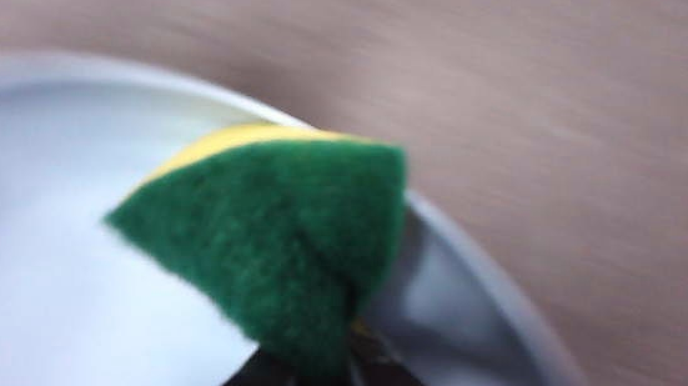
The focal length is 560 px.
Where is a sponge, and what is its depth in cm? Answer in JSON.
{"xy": [279, 219], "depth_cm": 10.3}
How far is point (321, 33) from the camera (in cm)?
35.0
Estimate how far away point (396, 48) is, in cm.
34.5
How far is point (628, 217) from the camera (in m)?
0.297
